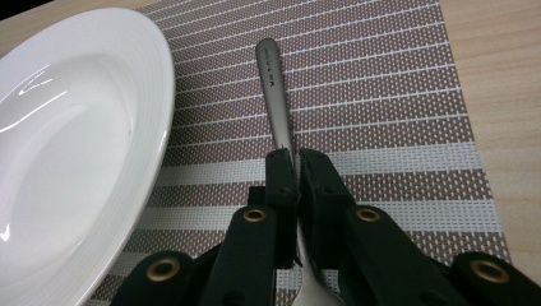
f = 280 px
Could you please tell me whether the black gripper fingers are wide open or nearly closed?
Nearly closed
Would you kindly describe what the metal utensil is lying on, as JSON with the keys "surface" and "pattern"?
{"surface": "woven placemat", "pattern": "striped"}
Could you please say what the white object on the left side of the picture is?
A white plate
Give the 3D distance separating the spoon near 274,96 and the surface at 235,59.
About 4.7 cm.
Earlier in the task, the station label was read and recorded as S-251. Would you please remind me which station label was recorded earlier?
S-251
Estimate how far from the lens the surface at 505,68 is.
About 11.3 cm.
